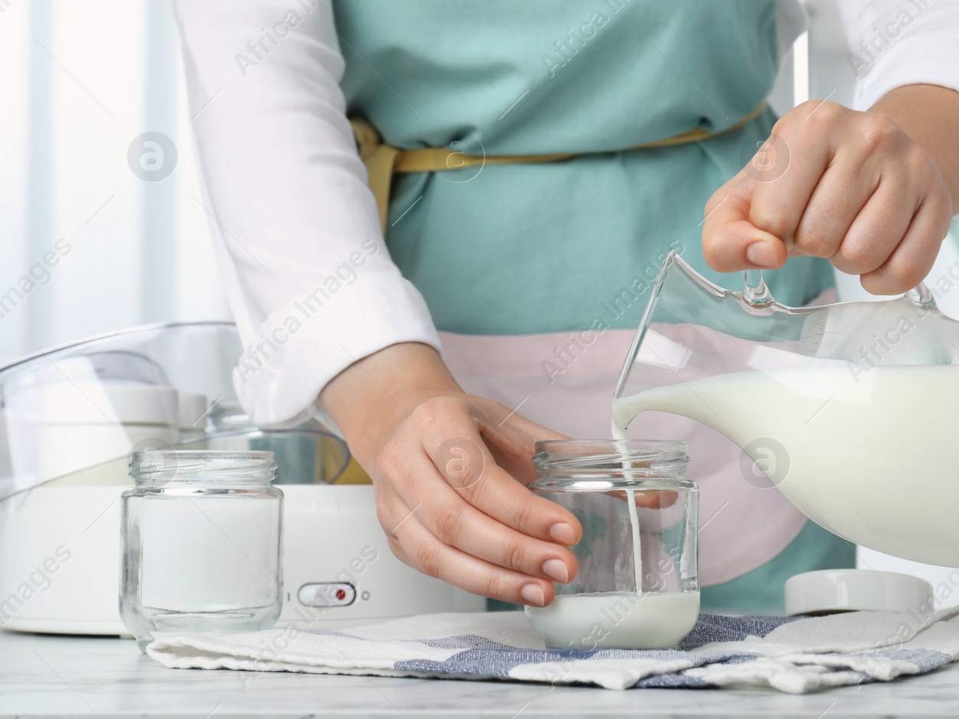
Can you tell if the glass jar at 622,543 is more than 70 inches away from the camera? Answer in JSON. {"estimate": false}
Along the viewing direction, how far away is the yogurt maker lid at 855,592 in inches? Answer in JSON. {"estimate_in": 33.5}
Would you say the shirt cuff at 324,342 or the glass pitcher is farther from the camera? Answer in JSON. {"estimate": "shirt cuff"}
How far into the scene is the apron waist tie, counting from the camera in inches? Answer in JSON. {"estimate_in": 40.0}
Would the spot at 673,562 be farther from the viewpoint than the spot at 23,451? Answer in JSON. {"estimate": false}
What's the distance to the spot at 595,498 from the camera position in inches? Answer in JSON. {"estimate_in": 29.3}
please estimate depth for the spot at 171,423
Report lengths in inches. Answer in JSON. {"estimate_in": 38.1}
